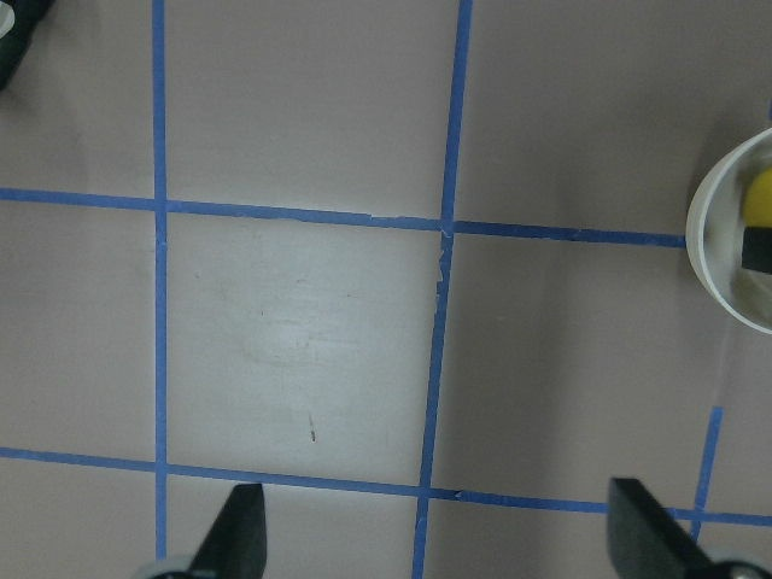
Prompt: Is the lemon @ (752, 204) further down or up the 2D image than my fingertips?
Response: In the 2D image, the lemon @ (752, 204) appears further up.

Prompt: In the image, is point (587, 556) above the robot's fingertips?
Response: No.

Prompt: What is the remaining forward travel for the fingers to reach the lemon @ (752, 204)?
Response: Still 11.0in.

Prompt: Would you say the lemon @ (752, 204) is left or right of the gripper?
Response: From what I can see, right.

